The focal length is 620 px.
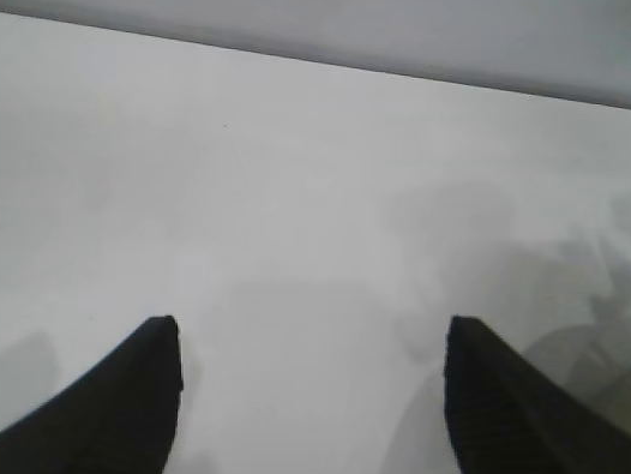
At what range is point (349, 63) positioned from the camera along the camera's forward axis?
39.7 cm

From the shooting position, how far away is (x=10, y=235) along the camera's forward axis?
0.823 ft

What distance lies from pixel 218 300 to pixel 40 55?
0.453ft

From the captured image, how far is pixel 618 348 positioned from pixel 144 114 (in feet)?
1.090

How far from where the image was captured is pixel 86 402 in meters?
0.088

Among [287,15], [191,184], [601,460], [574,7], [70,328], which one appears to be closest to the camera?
[601,460]

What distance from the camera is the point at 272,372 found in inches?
11.33

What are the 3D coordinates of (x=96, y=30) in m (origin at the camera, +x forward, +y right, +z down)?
(0.300, -0.106, -0.100)

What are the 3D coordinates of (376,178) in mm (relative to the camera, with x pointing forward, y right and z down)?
(360, 35, -34)

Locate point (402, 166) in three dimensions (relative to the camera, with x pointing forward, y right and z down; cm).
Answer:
(37.4, 5.3, -4.3)

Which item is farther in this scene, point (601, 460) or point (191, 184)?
point (191, 184)

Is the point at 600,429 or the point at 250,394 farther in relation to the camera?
the point at 250,394

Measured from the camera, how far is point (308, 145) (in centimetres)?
34.3

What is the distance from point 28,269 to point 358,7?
22.2 centimetres

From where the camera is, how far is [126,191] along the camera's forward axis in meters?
0.281

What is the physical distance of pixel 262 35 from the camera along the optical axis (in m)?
0.354

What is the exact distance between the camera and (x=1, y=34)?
0.908 ft

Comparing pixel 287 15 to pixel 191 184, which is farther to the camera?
pixel 287 15

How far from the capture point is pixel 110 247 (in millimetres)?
270

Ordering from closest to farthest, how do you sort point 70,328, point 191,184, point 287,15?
1. point 70,328
2. point 191,184
3. point 287,15

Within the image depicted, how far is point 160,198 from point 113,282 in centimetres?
4.6

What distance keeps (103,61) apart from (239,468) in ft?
0.648

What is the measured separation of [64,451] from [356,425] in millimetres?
239
